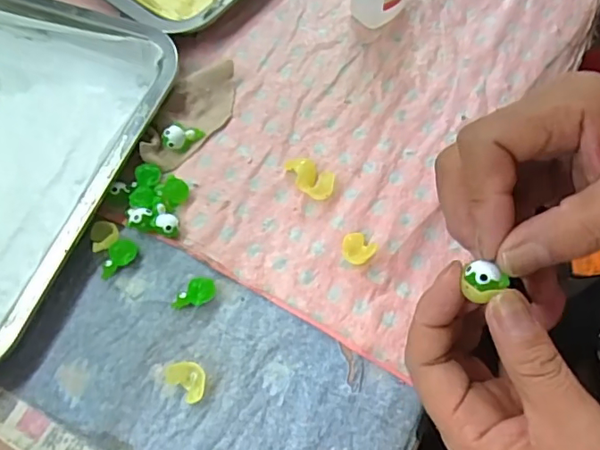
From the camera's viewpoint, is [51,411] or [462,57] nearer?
[51,411]

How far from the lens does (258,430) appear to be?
11.20 inches

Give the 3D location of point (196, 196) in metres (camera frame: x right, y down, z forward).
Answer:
(-0.067, -0.018, 0.345)

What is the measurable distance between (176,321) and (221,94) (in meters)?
0.164

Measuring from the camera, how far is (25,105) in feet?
1.237

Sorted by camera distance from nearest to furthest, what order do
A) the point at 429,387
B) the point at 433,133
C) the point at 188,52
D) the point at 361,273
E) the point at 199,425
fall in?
the point at 429,387 < the point at 199,425 < the point at 361,273 < the point at 433,133 < the point at 188,52

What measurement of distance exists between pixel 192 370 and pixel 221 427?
0.034 metres

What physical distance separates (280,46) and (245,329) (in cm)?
21.3

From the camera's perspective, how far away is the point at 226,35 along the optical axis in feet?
1.315

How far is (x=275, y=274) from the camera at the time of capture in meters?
0.324

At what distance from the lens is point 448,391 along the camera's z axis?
23.7 centimetres

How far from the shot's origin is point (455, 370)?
24.1 cm

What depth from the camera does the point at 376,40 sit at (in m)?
0.392

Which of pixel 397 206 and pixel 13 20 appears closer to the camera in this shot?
pixel 397 206

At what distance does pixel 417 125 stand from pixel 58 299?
0.256 m

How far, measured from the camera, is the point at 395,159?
0.352 meters

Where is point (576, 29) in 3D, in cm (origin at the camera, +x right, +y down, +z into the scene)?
(20.0, -14.2, 38.3)

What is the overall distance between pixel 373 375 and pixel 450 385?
6.4 centimetres

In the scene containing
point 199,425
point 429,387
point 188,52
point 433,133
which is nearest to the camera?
point 429,387

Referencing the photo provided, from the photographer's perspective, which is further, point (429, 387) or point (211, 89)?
point (211, 89)

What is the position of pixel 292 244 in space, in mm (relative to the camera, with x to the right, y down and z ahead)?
(-5, 12, 331)

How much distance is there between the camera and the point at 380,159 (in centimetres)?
35.2

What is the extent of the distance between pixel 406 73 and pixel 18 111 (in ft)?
0.910
